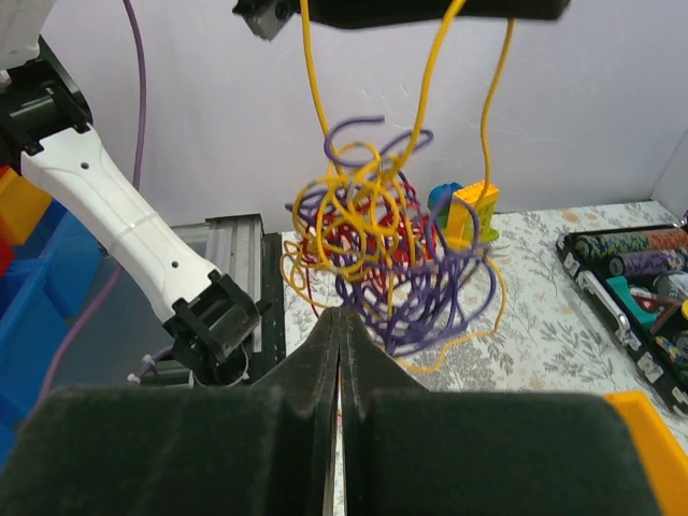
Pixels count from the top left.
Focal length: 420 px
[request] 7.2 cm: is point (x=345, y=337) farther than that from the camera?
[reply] yep
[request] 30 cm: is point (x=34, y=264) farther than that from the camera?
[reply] yep
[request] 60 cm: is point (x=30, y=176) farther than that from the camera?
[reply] nope
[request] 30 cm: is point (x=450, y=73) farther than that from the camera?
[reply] yep
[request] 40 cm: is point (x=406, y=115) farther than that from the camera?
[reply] yep
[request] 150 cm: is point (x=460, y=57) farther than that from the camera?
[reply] nope
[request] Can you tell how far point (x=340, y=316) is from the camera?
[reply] 13.3 cm
